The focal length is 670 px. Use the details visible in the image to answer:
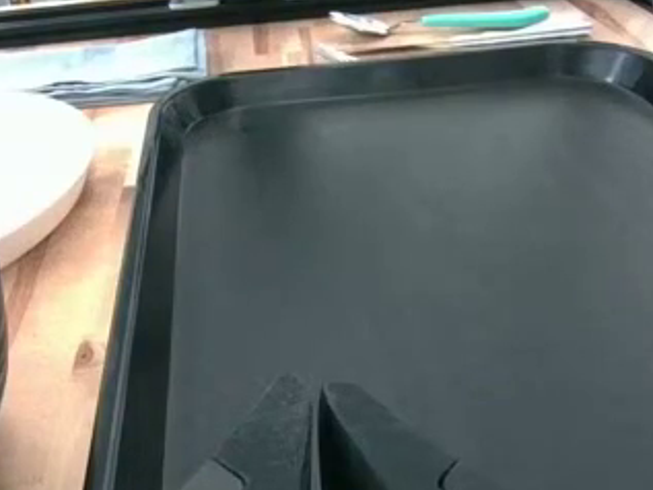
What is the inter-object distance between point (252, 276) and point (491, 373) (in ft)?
0.409

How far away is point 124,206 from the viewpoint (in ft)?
1.319

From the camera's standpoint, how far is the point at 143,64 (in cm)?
59.0

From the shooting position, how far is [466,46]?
1.952 feet

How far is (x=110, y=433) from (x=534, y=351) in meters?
0.177

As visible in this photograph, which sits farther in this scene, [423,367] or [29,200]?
[29,200]

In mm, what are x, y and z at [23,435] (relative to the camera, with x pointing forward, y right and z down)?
(251, -121, 76)

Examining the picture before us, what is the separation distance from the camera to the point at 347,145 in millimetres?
456

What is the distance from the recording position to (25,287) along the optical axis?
0.333 m

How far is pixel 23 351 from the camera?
29.2 centimetres

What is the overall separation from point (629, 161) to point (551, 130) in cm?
5.8

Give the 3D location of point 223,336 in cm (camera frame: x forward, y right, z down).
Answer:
(29.9, -4.7, 4.2)

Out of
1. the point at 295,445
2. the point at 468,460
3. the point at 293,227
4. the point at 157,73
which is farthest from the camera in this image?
the point at 157,73

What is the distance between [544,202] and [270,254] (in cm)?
15.7

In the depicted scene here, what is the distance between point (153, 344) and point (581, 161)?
0.939ft

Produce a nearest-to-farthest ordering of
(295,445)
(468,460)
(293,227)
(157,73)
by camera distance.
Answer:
(295,445)
(468,460)
(293,227)
(157,73)

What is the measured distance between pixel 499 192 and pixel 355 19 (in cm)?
33.1

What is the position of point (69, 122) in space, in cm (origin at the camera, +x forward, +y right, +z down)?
(44.4, -17.6, -8.4)

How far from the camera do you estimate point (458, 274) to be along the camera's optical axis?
335 mm

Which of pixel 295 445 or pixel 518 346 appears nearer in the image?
pixel 295 445

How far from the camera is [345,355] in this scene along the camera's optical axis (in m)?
0.289

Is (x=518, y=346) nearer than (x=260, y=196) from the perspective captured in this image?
Yes

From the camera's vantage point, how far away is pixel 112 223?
387 millimetres
